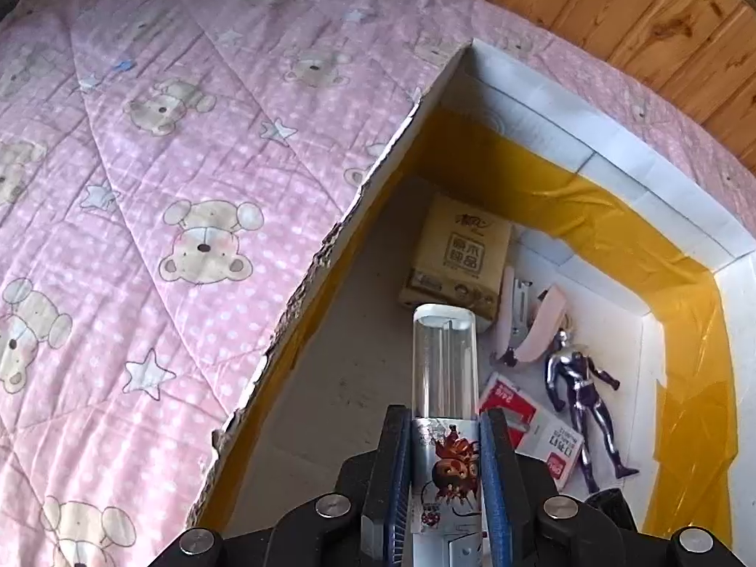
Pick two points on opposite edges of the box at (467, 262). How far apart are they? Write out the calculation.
Real size ≈ 5.3 cm
Opposite edges: (416, 246), (501, 274)
Size in the image = sqrt((501 - 416)^2 + (274 - 246)^2) = 89 px
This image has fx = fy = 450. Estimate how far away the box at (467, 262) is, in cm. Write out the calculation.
Distance = focal length * real size / size in the image = 450 * 5.3 / 89 = 26.8 cm
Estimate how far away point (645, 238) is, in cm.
26.9
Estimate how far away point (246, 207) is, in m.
0.25
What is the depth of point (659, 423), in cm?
26.8
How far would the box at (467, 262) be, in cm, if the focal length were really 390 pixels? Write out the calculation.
Distance = focal length * real size / size in the image = 390 * 5.3 / 89 = 23.2 cm
